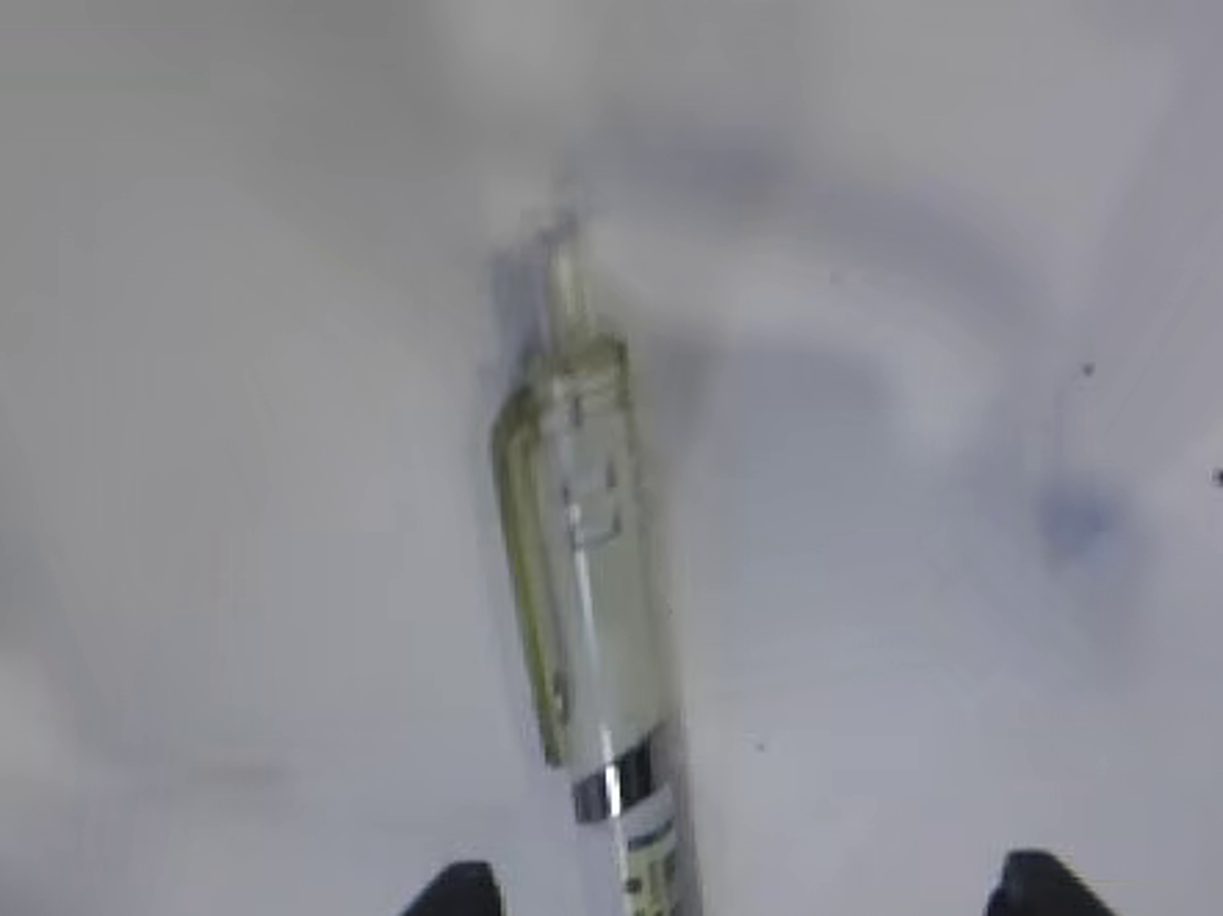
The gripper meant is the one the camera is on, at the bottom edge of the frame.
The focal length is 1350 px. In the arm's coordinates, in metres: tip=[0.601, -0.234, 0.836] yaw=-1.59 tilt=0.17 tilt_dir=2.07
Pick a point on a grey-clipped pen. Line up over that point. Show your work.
Grey-clipped pen: at (565, 430)
Spot straight below the gripper: (777, 672)
Error right in the picture ~ -0.022 m
Error up in the picture ~ 0.031 m
Picture right, in the arm's axes = (cos(yaw), sin(yaw)) = (cos(-1.59), sin(-1.59)) = (-0.019, -1.000)
Picture up, in the arm's axes = (-sin(yaw), cos(yaw)) = (1.000, -0.019)
Move = error right * picture right + error up * picture up = -0.022 * (-0.019, -1.000) + 0.031 * (1.000, -0.019) = (0.031, 0.021) m
Target = tip + move = (0.601, -0.234) + (0.031, 0.021) = (0.632, -0.213) m
Distance to move = sqrt(0.031**2 + 0.021**2) = 0.037 m
Lined up before the move (within 0.02 m)? 0.037 >= 0.02, so no
